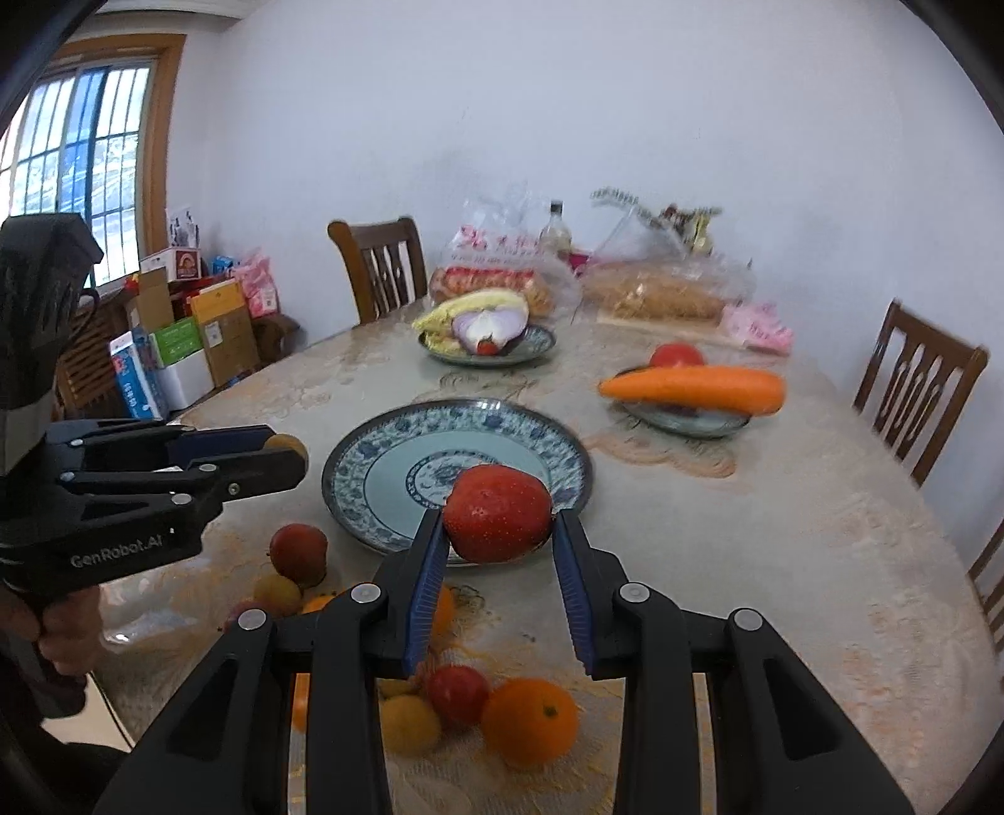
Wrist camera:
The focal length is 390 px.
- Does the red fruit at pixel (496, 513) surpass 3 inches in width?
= no
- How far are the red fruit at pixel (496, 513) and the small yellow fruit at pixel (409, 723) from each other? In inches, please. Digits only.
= 3.3
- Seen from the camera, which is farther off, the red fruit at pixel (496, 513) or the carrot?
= carrot
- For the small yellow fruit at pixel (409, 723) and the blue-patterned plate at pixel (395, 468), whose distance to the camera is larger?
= blue-patterned plate
